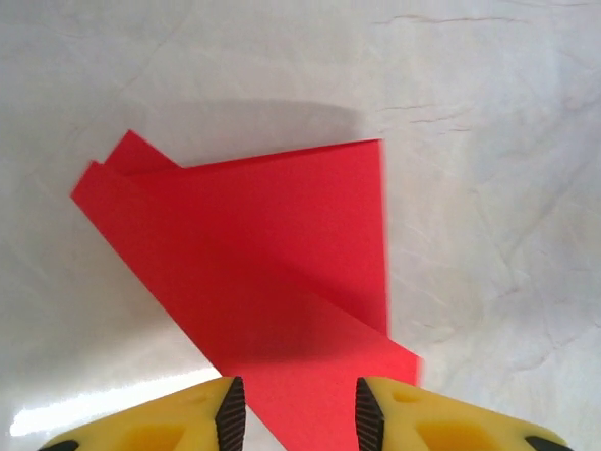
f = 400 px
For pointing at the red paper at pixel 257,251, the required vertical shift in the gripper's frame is up.
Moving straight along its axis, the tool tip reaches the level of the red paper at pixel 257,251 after 1.2 in.
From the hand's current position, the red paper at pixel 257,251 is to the left.
